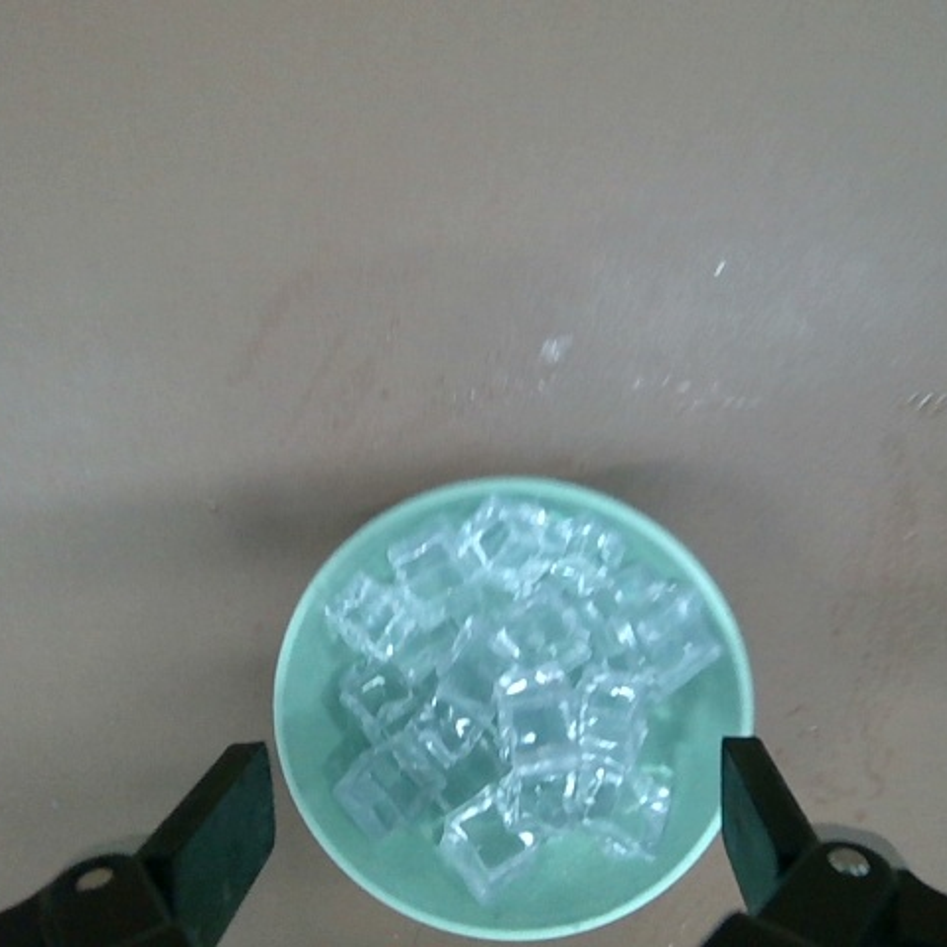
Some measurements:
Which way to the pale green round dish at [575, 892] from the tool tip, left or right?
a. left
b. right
b
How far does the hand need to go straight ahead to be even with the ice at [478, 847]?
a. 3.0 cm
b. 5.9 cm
b
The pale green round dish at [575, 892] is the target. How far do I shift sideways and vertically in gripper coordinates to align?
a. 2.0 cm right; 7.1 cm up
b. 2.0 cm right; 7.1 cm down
b
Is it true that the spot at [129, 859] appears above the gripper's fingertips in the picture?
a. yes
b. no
b
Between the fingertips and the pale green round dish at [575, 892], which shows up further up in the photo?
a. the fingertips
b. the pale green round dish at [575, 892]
a
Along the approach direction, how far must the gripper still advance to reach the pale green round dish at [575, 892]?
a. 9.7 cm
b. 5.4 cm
b
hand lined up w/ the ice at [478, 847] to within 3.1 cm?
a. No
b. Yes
a
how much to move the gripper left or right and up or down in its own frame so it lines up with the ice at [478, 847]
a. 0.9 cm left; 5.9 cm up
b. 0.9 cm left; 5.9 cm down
b
